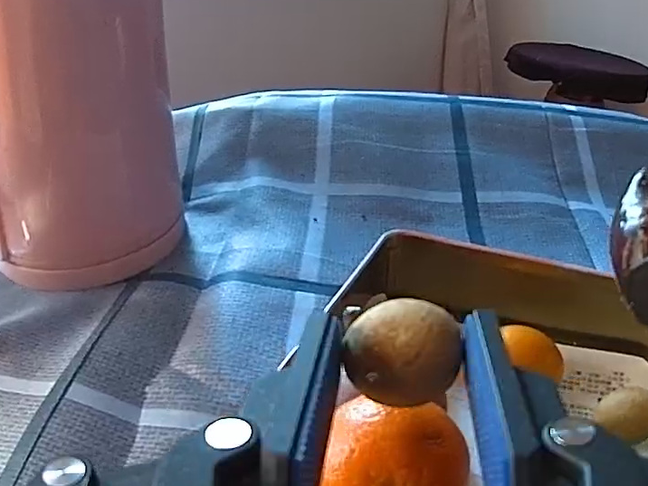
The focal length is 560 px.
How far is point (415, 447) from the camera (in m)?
0.136
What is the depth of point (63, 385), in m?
0.199
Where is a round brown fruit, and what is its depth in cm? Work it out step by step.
Pixel: (404, 346)
Edge pixels: (402, 298), (402, 405)
Size in the image = 405 − 298 = 107 px
Actual size ≈ 2.4 cm
Depth = focal length × actual size ÷ size in the image = 560 × 2.4 ÷ 107 = 12.6 cm
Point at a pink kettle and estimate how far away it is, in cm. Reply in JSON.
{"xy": [71, 178], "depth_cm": 26.3}
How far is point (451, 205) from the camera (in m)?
0.385
